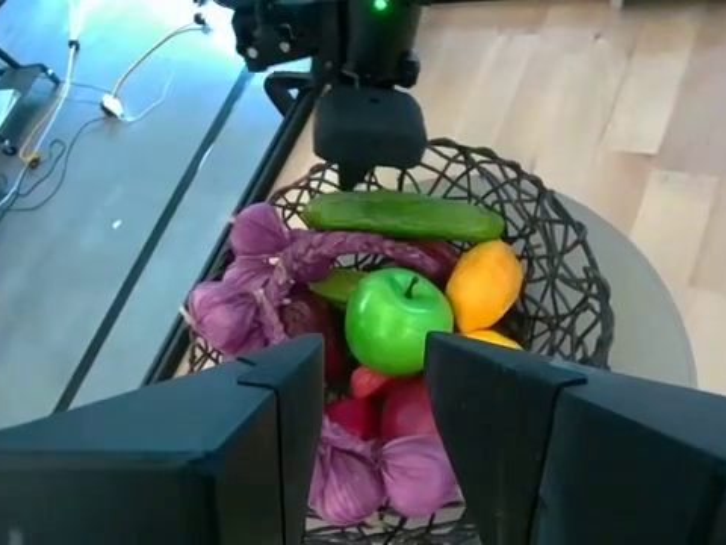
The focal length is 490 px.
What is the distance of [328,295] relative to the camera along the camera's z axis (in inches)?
16.25

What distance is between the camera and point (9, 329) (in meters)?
2.011

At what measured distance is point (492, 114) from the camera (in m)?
0.516

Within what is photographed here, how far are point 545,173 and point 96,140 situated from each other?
2.526 m

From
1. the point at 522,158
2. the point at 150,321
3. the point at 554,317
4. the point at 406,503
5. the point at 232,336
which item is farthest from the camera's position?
the point at 150,321

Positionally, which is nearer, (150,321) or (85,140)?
(150,321)

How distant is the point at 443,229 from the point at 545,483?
32.6 centimetres

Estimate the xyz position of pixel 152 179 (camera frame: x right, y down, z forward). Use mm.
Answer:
(-930, -409, 2084)

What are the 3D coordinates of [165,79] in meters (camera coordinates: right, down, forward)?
(-0.994, -0.970, 2.384)

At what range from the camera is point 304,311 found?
397 mm

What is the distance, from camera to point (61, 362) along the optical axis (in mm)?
1809

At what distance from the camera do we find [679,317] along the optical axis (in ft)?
1.227

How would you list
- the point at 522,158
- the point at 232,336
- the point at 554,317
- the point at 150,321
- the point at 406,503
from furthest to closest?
the point at 150,321, the point at 522,158, the point at 554,317, the point at 232,336, the point at 406,503

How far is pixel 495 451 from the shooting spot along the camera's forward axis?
83 millimetres

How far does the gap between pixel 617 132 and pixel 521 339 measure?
213mm

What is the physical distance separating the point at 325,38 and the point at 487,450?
26.9 centimetres

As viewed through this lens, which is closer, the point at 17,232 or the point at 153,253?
the point at 153,253

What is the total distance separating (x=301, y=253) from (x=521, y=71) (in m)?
0.319

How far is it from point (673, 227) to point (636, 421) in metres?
0.411

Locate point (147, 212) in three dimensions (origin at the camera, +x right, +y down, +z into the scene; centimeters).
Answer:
(-91.0, -25.2, 199.7)

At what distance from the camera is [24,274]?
213.8cm

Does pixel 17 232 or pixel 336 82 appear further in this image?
pixel 17 232

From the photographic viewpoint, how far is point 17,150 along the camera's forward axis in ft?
8.546
